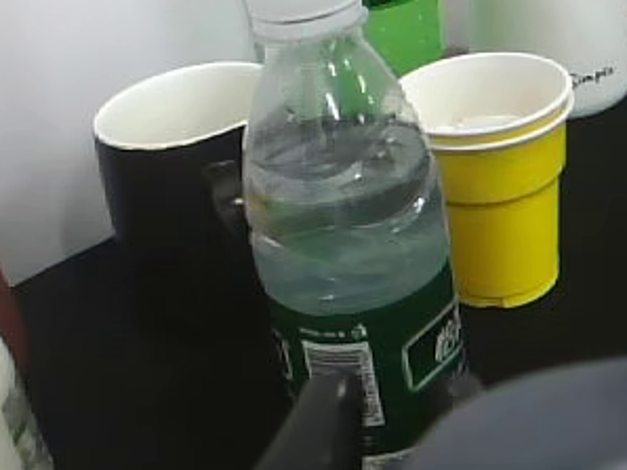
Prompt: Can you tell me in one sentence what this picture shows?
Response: A clear plastic bottle with a green label stands in front of a black mug and a yellow cup on a dark surface.

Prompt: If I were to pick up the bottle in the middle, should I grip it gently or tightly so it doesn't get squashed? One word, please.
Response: Gently

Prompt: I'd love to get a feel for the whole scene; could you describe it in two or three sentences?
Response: Several drink containers are gathered on a black surface against a pale wall. A clear bottle with a white cap and a dark green label is in the middle, with a black mug to its left and a yellow cup with a white inside to its right. Something bright green and a white container with lettering are partly visible behind them, and parts of the gripper appear at the bottom edge.

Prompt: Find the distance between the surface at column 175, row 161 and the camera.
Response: I'd estimate 396 millimetres.

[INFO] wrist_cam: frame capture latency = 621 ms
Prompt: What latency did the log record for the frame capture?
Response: The log recorded a frame capture latency of 621 ms.

